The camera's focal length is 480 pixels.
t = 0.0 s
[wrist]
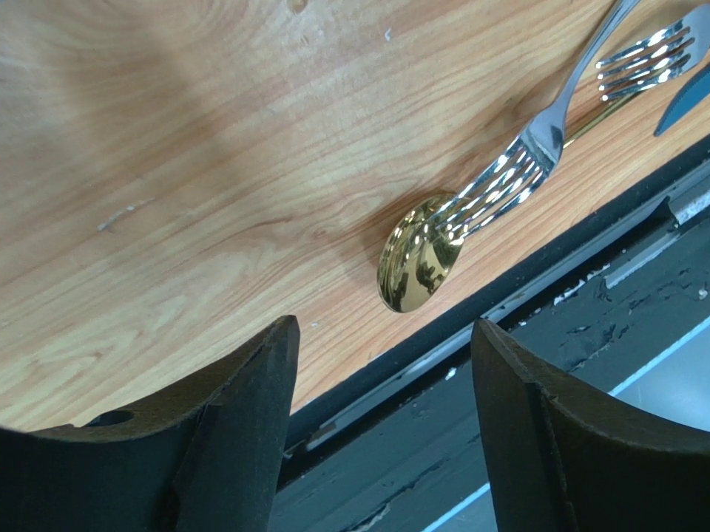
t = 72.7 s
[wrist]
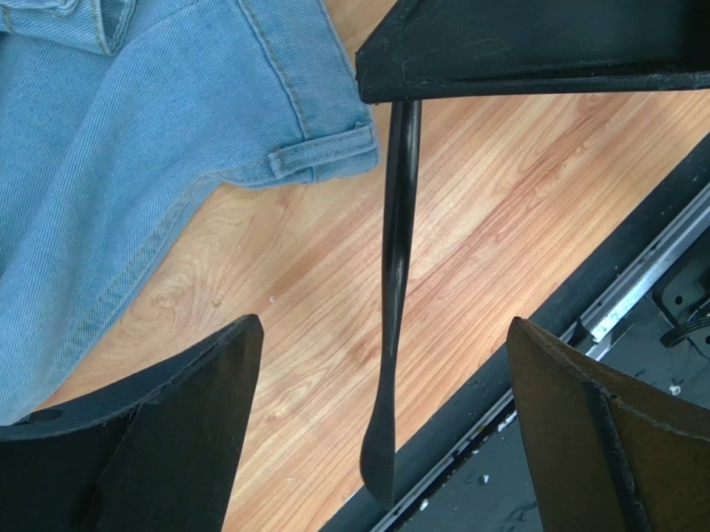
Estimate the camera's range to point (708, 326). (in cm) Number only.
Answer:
31.5
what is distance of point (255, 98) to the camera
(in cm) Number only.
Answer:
22.8
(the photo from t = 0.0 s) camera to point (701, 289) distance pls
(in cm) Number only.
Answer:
30.4
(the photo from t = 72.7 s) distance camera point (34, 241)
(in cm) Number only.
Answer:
22.3
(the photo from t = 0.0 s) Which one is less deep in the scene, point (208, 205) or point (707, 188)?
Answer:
point (208, 205)
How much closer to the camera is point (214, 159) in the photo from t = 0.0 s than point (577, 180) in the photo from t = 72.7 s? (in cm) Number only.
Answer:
14.4
